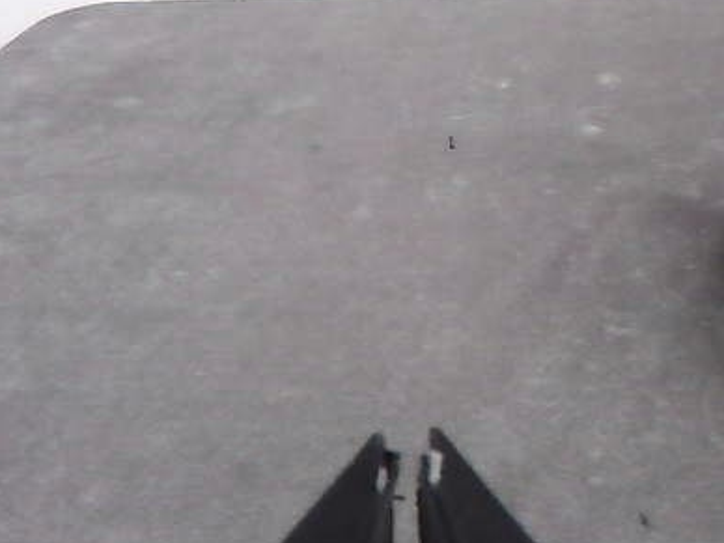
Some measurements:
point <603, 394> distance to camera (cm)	29
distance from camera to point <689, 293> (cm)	33
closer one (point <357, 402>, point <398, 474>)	point <398, 474>
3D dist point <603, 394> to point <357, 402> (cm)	9
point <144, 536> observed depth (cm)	26
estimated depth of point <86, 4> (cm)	75
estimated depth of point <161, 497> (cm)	28
